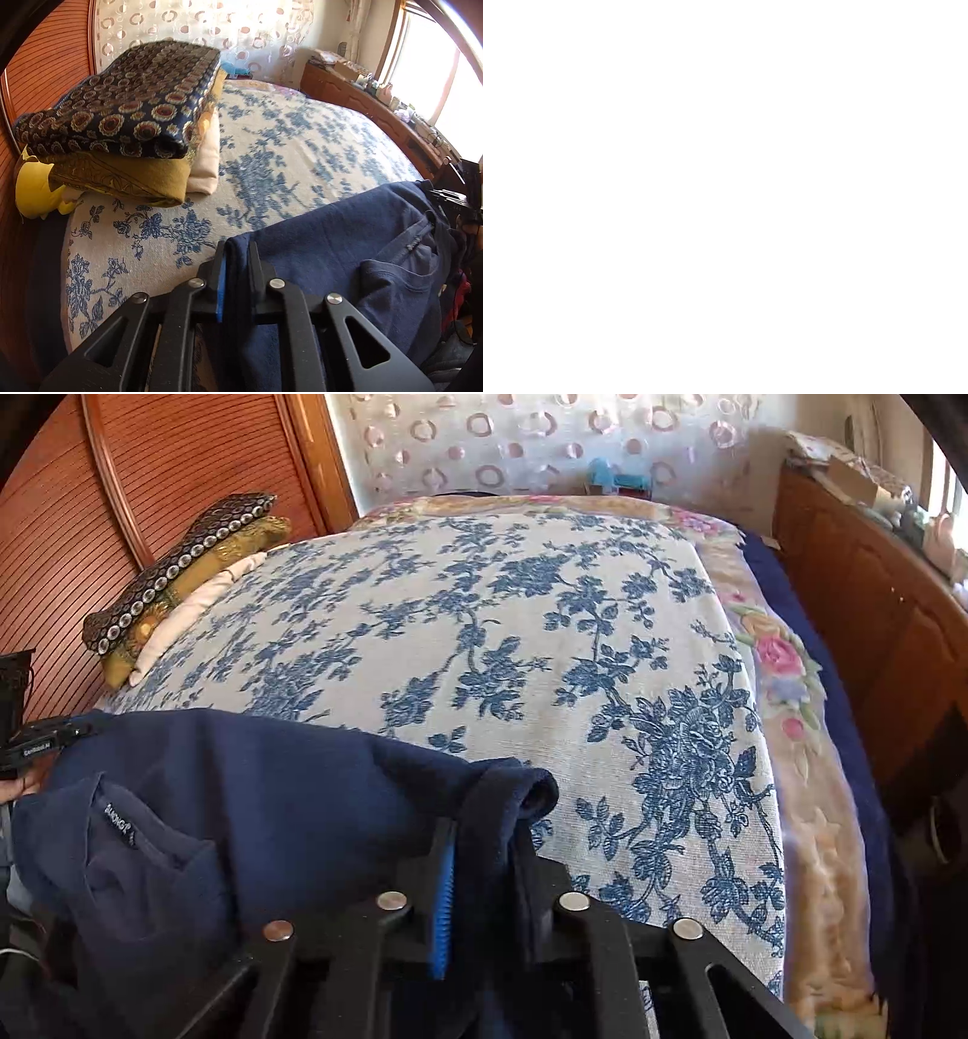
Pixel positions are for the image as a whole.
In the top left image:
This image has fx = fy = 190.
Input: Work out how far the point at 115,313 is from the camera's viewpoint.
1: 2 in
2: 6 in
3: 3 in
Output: 1
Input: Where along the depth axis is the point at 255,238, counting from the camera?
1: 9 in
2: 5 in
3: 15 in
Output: 2
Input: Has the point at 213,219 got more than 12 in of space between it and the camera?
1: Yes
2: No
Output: 2
